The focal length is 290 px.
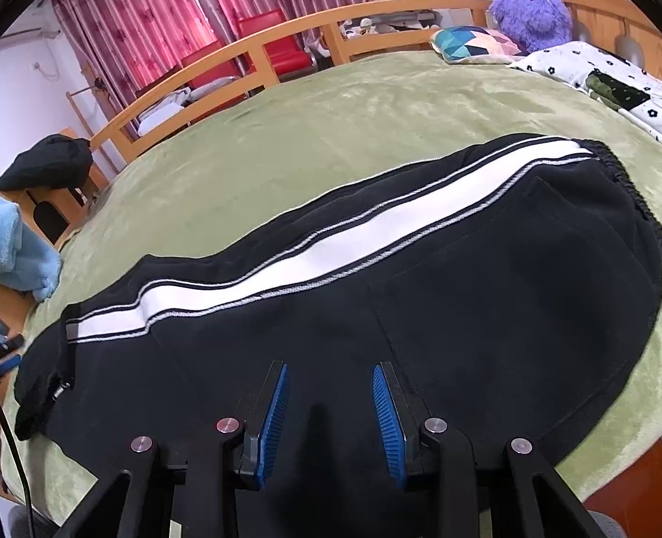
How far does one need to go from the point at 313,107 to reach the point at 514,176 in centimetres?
58.5

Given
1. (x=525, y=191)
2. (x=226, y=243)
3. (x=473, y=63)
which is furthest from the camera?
(x=473, y=63)

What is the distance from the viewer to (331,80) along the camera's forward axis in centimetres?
79.6

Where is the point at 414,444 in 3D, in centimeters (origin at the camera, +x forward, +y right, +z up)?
(6.8, 2.4, -4.9)

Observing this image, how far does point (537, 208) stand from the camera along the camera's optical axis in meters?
0.18

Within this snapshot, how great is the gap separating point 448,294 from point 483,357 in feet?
0.17

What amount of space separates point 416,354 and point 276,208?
26.4 cm

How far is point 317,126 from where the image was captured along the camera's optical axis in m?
0.53

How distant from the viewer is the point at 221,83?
1.54 m

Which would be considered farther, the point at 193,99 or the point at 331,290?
the point at 193,99

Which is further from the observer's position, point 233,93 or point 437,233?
point 233,93

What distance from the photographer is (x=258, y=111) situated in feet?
2.58

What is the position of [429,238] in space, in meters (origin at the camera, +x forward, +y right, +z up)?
(0.211, 0.074, 0.024)

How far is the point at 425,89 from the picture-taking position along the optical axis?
547 millimetres

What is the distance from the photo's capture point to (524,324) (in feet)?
0.46

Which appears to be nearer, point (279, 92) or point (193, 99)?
point (279, 92)

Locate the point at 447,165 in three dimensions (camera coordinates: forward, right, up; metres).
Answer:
(0.236, 0.104, 0.094)

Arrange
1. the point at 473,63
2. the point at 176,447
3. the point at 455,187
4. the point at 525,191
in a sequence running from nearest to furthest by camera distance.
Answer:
the point at 176,447
the point at 525,191
the point at 455,187
the point at 473,63

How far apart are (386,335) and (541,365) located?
0.10 m

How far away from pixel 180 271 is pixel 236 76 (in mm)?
1864

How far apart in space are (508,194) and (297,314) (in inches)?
7.45

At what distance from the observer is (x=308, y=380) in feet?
0.56

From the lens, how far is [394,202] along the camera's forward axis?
0.24 meters
